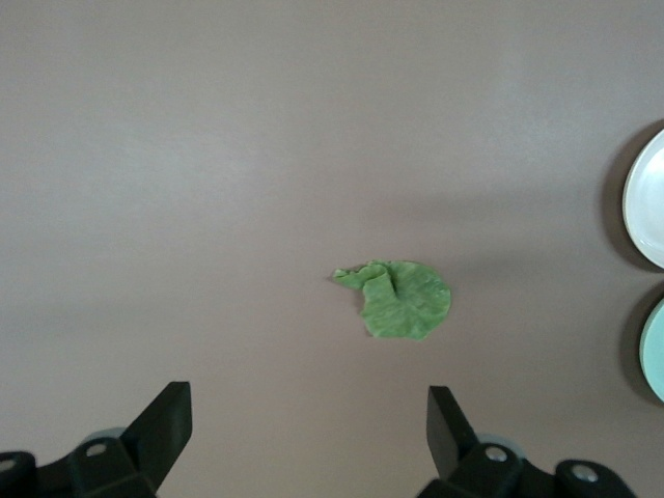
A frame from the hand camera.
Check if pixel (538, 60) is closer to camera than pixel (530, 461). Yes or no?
Yes.
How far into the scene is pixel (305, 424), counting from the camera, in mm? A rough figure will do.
550 mm.
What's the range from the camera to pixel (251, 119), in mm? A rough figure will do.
481 mm.
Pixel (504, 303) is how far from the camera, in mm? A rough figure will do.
528 mm.
